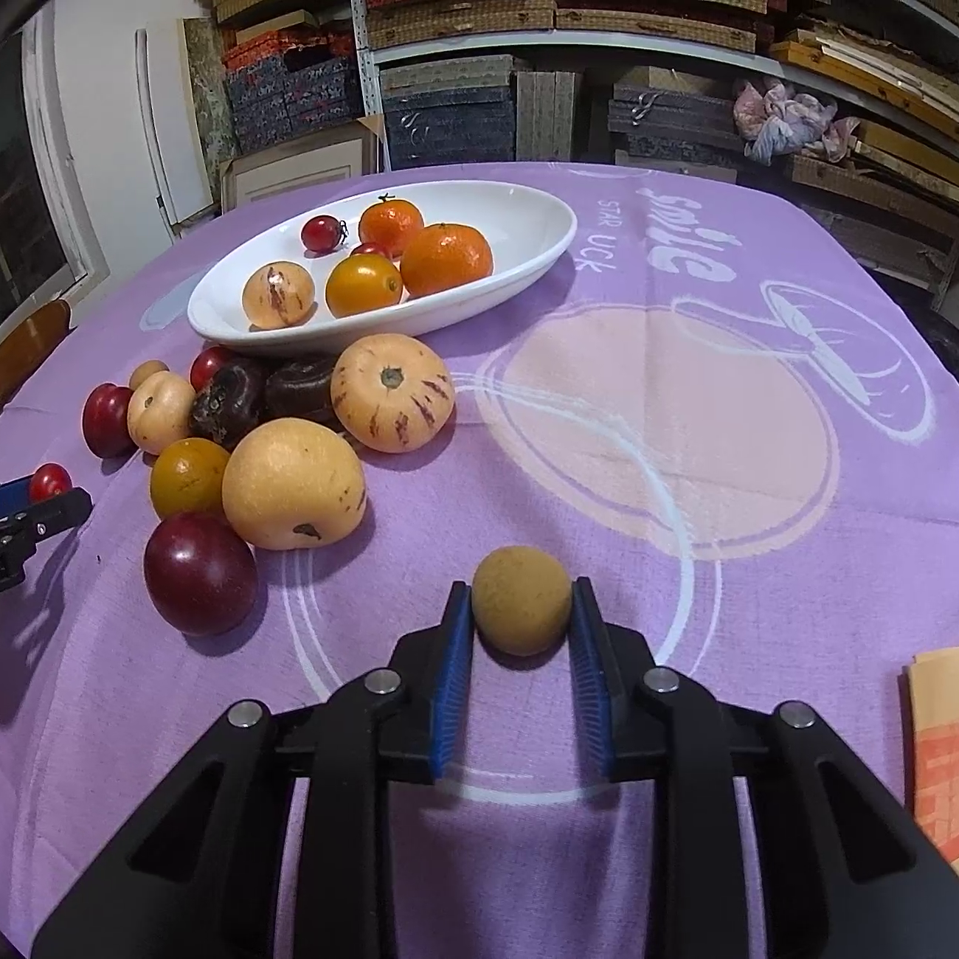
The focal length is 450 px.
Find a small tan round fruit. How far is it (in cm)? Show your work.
Location: (519, 584)
Edge pixels: (521, 546), (521, 656)
Apparent size = 656 - 546 = 110 px
True size ≈ 3.0 cm
Depth = focal length × true size / apparent size = 450 × 3.0 / 110 = 12.3 cm
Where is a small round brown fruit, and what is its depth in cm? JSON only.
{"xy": [277, 294], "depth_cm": 20.8}
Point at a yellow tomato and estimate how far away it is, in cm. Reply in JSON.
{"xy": [364, 281], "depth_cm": 19.4}
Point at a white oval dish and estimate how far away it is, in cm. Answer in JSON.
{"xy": [527, 228], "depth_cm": 28.1}
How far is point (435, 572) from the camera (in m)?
0.140
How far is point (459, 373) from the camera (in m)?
0.200
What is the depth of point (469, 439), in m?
0.175
